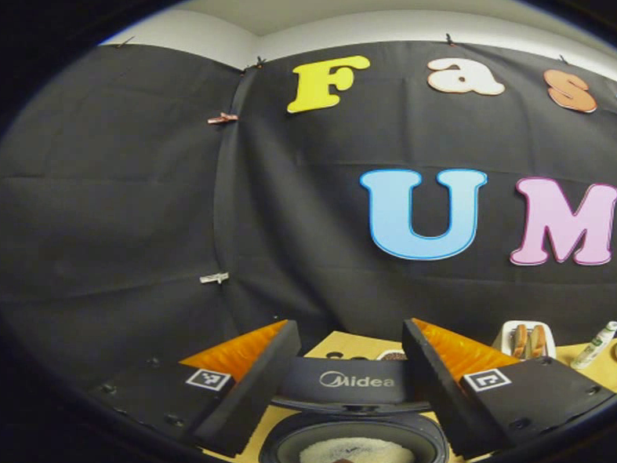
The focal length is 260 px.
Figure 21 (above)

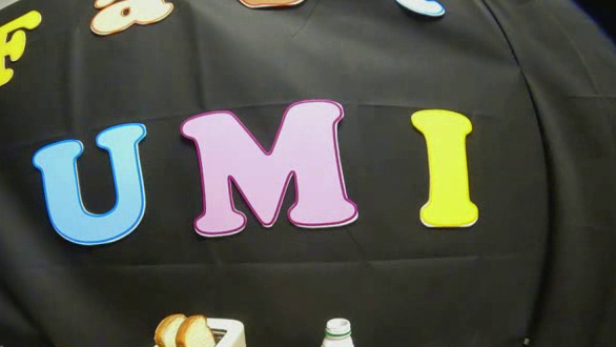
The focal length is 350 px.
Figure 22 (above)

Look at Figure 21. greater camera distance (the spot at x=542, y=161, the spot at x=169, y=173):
The spot at x=169, y=173.
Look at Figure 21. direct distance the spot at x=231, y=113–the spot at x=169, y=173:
344 millimeters.
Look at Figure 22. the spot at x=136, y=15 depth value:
781 millimeters.
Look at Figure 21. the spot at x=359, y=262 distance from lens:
683 millimeters.
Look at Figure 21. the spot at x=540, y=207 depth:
437 millimeters.
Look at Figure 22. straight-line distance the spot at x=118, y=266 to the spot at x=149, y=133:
374 millimeters.
